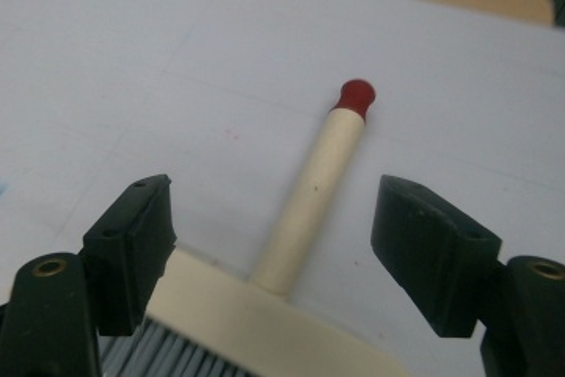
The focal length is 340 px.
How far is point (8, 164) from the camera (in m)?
0.20
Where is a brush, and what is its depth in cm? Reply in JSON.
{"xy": [225, 329], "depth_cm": 15.7}
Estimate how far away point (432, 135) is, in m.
0.22
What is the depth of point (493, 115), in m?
0.23
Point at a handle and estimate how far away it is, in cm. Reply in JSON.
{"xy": [275, 274], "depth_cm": 17.5}
